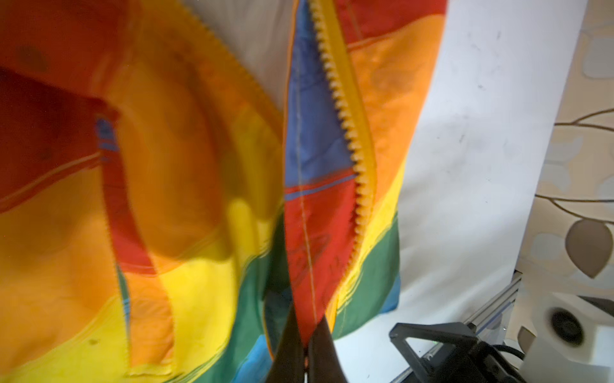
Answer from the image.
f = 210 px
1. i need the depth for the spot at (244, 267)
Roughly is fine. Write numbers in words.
Six inches
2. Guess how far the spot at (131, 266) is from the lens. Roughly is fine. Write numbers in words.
Four inches
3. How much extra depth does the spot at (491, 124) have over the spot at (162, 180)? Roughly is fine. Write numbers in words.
Seven inches
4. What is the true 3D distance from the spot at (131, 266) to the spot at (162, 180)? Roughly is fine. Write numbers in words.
Two inches
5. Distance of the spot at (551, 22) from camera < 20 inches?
Yes
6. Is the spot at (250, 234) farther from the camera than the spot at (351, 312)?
No
